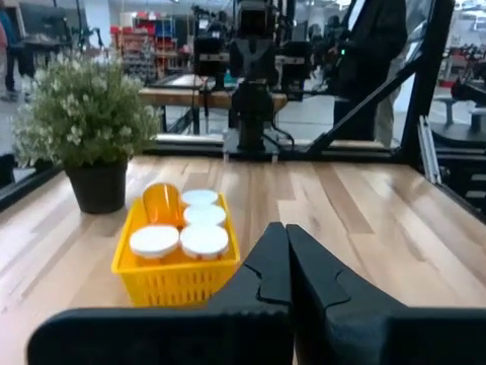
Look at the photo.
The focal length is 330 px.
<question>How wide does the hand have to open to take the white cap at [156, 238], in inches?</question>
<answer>roughly 1.8in</answer>
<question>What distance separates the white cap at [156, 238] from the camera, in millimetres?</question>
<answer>Its depth is about 306mm.</answer>
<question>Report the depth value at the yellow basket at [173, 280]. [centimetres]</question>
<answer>I'd estimate 29.6cm.</answer>
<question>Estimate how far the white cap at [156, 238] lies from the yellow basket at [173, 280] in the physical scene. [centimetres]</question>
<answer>My estimate is 4.2cm.</answer>
